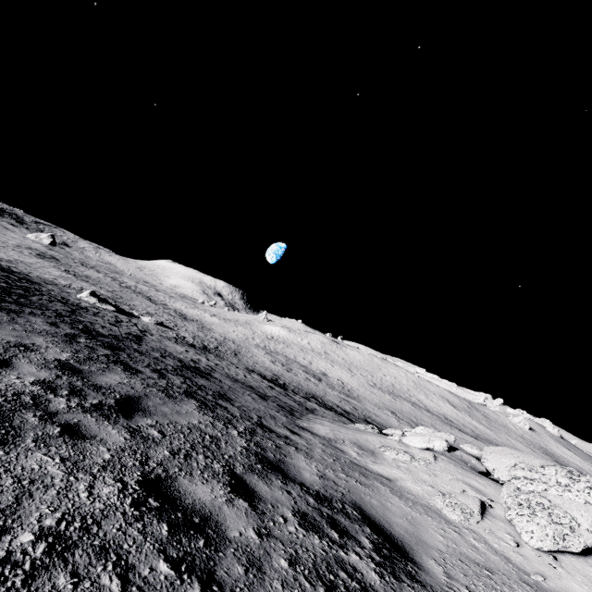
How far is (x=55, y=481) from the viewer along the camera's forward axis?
2.43 metres

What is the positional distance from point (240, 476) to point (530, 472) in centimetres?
648

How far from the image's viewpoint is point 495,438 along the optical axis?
173 ft

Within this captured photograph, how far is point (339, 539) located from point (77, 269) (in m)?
77.9

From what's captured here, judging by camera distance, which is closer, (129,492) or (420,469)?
(129,492)

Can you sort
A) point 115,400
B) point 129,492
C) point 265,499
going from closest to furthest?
1. point 129,492
2. point 265,499
3. point 115,400

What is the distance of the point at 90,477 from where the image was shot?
2.63 meters

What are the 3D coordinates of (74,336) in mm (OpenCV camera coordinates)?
(-6642, 1206, 8875)

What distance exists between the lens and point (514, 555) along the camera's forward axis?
14.8 ft

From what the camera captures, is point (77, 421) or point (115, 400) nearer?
point (77, 421)

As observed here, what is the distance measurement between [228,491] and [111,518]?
1322mm

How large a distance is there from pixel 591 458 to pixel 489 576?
4446 inches

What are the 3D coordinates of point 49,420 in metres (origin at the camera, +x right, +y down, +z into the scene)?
(-2.80, 1.41, 3.36)

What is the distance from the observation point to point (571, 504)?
214 inches

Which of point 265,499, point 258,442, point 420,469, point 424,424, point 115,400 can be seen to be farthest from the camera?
point 424,424

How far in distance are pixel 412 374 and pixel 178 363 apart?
7639 centimetres

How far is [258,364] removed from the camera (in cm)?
3744

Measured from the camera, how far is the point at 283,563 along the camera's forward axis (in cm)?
254

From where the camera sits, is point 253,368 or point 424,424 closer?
point 253,368

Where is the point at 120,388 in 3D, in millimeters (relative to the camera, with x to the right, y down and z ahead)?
(-3252, 1708, 5492)

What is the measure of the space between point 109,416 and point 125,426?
0.33m

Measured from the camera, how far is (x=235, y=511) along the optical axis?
9.84 ft

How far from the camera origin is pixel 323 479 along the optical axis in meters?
4.78
